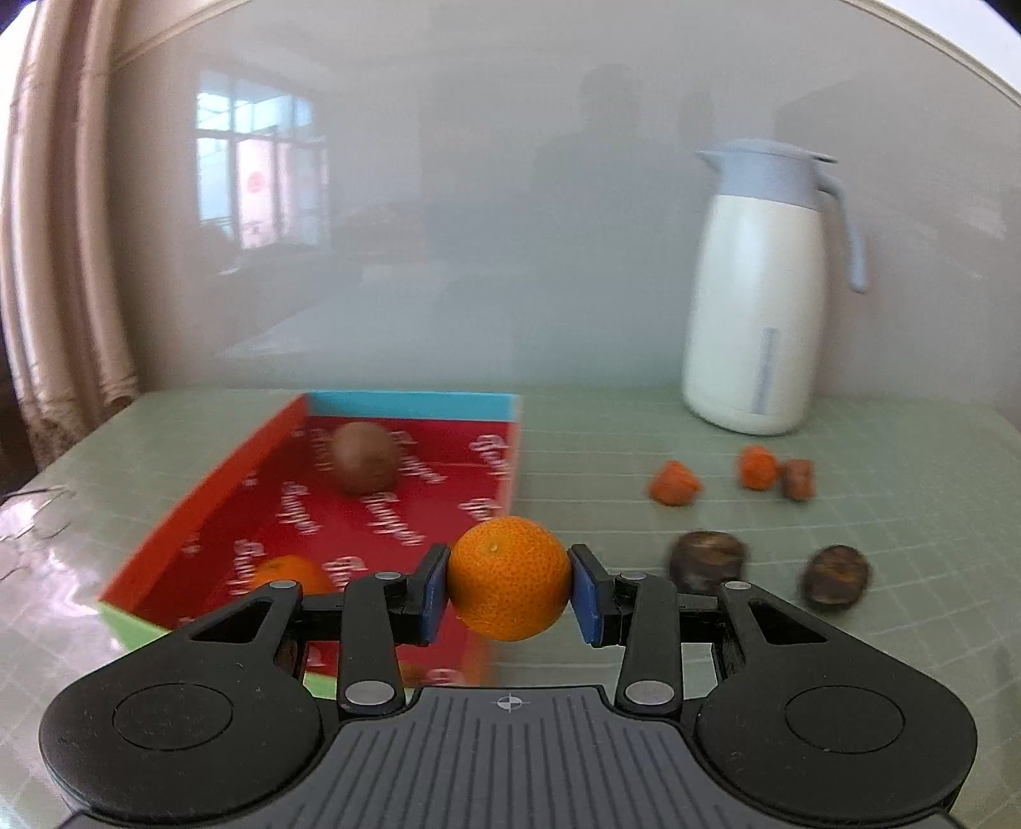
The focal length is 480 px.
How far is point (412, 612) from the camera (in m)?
0.097
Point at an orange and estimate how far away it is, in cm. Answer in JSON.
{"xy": [508, 568], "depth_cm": 11.9}
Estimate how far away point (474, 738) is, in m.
0.052
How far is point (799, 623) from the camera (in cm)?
7.5
